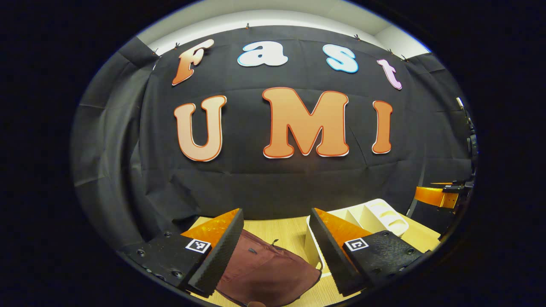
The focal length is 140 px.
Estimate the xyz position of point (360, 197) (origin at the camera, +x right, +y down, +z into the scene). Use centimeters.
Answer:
(49.3, 25.9, 61.5)

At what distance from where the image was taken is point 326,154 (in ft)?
1.735

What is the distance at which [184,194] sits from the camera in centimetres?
60.3

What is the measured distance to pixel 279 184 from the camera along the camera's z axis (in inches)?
22.72

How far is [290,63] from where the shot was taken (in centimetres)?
48.6

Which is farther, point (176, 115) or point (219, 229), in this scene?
point (176, 115)

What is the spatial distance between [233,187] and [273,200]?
0.630 ft

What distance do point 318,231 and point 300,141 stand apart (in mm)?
452

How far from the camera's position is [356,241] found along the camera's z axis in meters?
0.059

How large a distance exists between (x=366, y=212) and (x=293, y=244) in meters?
0.323

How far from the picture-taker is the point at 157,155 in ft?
1.823

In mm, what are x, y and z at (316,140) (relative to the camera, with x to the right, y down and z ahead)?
(178, -71, 517)

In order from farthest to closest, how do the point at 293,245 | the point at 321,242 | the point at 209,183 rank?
1. the point at 209,183
2. the point at 293,245
3. the point at 321,242

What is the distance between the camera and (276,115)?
50.6 cm

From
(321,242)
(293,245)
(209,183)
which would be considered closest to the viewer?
(321,242)

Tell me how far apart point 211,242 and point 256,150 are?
1.571 feet

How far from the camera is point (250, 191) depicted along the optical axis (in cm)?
58.5

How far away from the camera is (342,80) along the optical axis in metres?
0.505

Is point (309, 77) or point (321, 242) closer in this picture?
point (321, 242)

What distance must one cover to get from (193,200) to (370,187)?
3.169 feet

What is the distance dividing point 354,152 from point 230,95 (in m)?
0.609

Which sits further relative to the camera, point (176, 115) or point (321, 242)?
point (176, 115)

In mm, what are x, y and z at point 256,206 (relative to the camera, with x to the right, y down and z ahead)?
(-72, 270, 608)
